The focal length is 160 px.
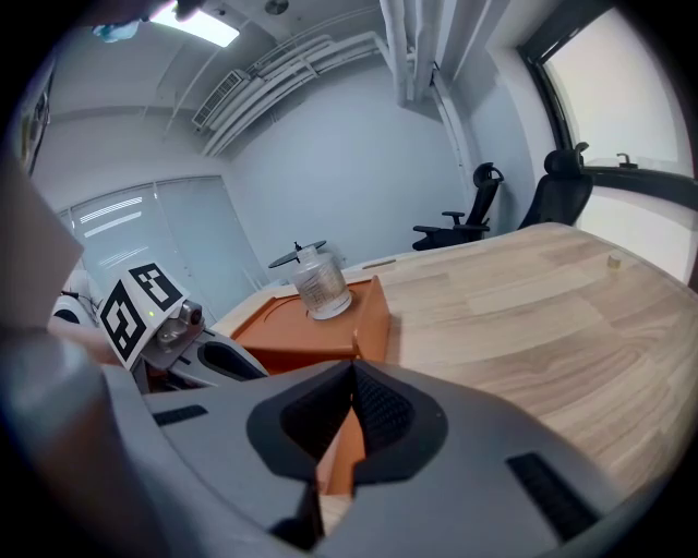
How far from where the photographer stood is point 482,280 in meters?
0.268

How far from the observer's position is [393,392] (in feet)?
0.229

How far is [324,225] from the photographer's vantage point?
212.4 centimetres

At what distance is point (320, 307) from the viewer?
214 mm

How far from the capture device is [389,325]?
26.4 centimetres

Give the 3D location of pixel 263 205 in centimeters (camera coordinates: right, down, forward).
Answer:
(-132.1, -110.2, 216.4)

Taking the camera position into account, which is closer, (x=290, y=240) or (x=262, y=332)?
(x=262, y=332)

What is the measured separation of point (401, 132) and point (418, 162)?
39.7 cm

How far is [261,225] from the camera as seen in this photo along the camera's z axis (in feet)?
7.518

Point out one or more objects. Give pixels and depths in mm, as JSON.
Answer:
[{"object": "jar", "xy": [320, 281], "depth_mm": 202}, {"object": "box", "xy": [274, 328], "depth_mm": 241}]

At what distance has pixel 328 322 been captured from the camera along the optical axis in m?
0.210

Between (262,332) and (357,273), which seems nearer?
(262,332)

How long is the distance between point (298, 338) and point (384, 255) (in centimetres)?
203.7

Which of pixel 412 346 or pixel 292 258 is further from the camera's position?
pixel 292 258

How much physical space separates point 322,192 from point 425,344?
216.5cm

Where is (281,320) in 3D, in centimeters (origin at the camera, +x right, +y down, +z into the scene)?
(-11.6, 6.9, 25.7)

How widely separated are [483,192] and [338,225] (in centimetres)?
164.4

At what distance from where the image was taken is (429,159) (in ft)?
4.887
